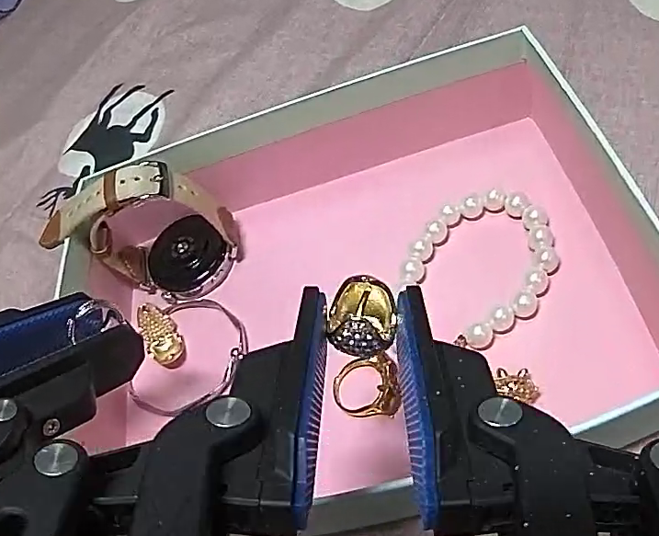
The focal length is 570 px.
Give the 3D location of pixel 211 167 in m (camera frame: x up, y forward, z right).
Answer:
(0.041, 0.233, -0.050)

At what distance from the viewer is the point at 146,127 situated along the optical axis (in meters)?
0.300

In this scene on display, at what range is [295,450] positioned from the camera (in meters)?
0.082

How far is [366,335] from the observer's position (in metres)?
0.126

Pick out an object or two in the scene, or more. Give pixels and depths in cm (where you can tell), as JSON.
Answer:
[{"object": "gold ring", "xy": [367, 387]}, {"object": "box", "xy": [577, 184], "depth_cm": 20.0}, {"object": "gold charm", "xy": [163, 334], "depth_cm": 22.5}]

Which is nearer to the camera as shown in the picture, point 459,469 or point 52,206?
point 459,469

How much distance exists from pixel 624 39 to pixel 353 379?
8.10 inches

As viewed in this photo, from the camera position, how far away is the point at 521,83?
21.6 cm

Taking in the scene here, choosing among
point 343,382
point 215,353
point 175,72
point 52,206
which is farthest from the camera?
point 175,72

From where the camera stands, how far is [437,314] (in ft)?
0.656

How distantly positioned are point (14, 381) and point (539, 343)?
0.158m

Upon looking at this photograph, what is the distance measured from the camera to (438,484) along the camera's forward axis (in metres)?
0.075

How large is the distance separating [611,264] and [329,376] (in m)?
0.108

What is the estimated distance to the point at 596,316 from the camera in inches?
7.02

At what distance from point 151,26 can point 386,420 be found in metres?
0.306

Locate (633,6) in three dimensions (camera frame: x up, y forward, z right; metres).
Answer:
(0.132, 0.245, 0.162)

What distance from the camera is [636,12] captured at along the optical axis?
0.796 feet

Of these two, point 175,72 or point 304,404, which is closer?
point 304,404
